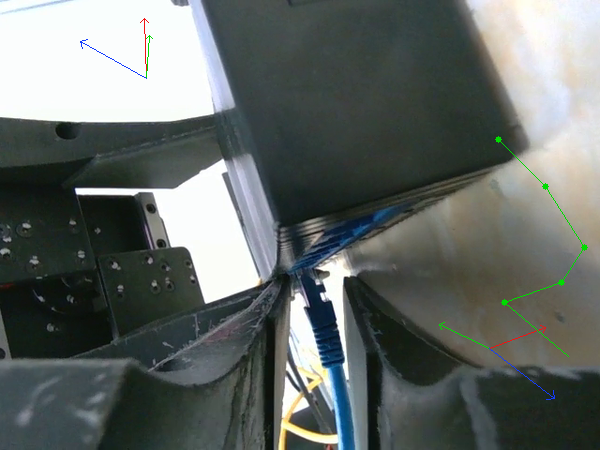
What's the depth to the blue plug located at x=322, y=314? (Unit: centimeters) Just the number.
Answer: 14
